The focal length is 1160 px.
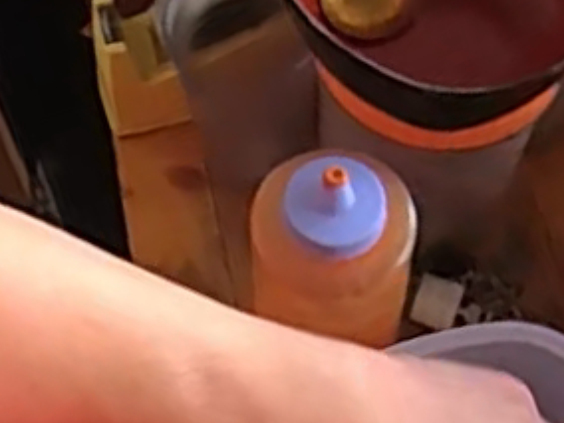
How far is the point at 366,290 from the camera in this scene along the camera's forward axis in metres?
0.48

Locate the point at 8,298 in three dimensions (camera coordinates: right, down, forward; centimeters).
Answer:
(-8.4, 2.7, 37.1)

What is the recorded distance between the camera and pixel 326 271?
0.47 meters

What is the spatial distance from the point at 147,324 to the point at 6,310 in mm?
44

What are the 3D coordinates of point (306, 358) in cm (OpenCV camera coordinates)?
(0.9, 5.0, 40.5)

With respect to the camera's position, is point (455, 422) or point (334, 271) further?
point (334, 271)

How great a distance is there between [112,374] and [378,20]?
24.5 centimetres

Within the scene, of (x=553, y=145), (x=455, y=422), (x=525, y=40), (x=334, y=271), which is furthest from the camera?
(x=553, y=145)

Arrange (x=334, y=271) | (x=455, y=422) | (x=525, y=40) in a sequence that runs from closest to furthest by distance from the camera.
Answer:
(x=455, y=422)
(x=334, y=271)
(x=525, y=40)

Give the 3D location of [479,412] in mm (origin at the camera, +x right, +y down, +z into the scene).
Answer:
(73, 73, 431)

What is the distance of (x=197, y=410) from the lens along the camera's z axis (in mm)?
390

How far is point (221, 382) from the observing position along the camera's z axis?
0.39 meters

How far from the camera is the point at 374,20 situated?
55.4cm

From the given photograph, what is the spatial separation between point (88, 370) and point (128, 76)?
344mm

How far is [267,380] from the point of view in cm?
39.7

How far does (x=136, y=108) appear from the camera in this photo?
28.68 inches

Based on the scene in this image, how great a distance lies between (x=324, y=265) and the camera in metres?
0.47

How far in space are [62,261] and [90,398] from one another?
45 mm

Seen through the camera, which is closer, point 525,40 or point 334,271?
point 334,271

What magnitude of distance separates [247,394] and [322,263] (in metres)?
0.09

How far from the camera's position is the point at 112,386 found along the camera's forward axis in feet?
1.26

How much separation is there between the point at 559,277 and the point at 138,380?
0.38m
